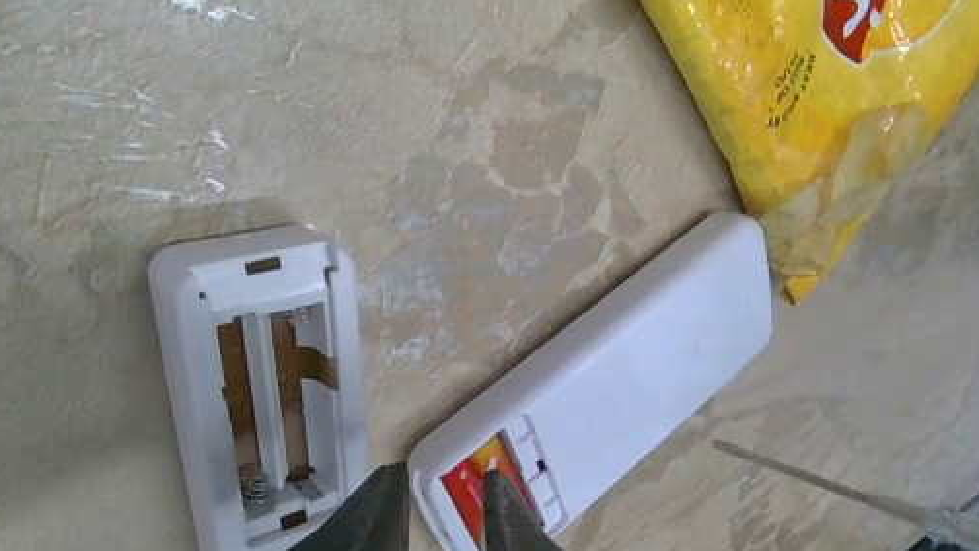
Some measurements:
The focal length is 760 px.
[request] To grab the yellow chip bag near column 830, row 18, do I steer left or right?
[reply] Right.
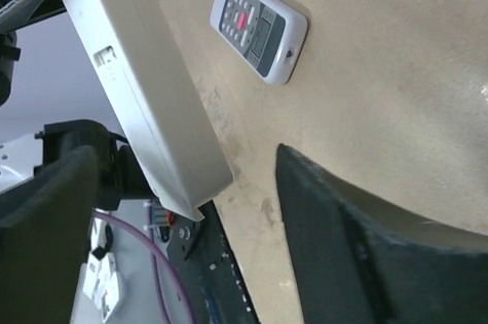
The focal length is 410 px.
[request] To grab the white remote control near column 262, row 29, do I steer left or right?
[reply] Right.
